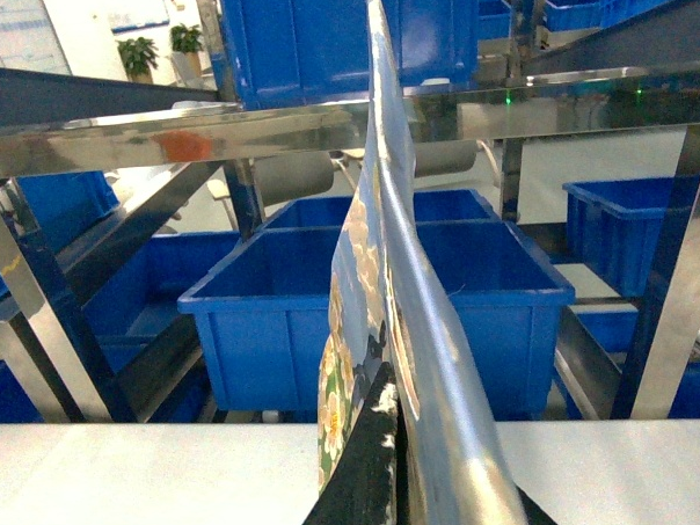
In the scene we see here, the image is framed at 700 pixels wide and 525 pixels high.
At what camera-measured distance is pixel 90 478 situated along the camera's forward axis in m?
0.510

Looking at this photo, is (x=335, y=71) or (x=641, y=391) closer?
(x=641, y=391)

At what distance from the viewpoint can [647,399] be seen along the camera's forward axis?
0.477 metres

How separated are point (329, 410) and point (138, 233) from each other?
706 millimetres

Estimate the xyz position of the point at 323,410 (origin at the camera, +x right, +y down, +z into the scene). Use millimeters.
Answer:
(-10, 58, 181)

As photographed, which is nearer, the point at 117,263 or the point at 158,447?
the point at 158,447

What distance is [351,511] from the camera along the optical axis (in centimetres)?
6.1

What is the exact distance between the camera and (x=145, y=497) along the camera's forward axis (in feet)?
1.579

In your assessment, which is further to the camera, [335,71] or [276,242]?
[276,242]

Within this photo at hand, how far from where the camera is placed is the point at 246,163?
3.721 feet

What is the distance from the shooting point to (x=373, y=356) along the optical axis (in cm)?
11.9

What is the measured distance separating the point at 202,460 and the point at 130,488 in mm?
77

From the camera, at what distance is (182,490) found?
484 millimetres

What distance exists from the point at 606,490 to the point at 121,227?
28.52 inches

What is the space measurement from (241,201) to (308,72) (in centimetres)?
61.2

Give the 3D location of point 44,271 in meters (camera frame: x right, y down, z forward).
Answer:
(-0.321, 0.010, 0.494)

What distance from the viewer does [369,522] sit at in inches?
2.34

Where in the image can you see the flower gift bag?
[379,287]
